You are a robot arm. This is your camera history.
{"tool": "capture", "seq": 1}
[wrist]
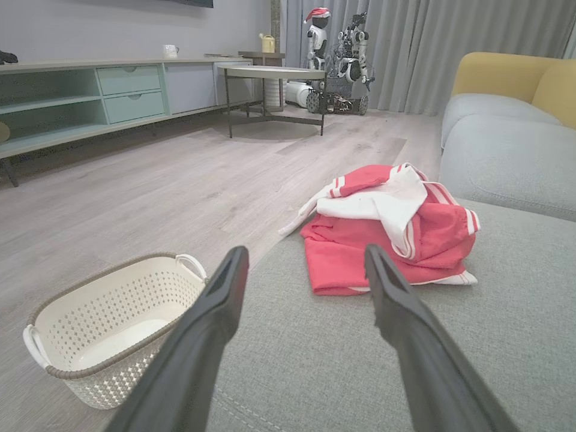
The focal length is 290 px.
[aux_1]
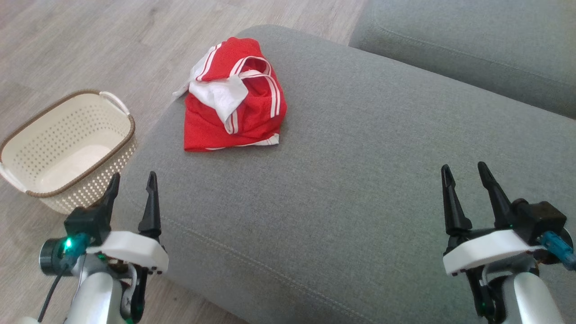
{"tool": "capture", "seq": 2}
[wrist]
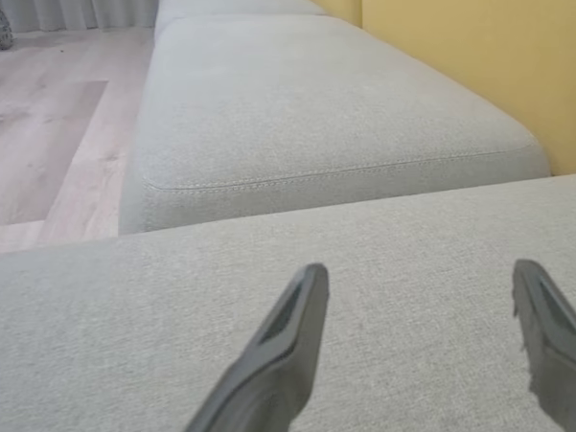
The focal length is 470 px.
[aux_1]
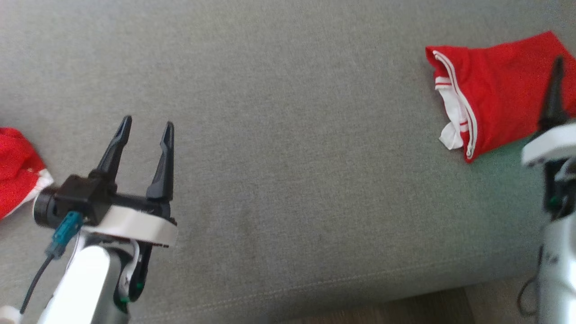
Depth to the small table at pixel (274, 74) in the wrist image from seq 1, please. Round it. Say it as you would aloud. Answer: one hundred ninety-eight centimetres
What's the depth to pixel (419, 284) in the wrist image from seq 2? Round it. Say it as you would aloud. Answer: twenty-eight centimetres
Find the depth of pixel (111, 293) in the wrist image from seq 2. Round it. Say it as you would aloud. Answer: thirty-two centimetres
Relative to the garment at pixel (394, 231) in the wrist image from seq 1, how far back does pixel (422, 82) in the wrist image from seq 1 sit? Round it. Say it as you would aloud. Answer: three hundred nine centimetres
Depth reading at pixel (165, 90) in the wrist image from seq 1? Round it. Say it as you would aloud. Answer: one hundred ninety-seven centimetres
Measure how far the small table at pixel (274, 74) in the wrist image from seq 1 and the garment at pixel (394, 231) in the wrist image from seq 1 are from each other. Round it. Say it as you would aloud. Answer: one hundred ninety-six centimetres
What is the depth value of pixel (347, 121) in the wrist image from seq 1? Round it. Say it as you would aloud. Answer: two hundred ninety centimetres
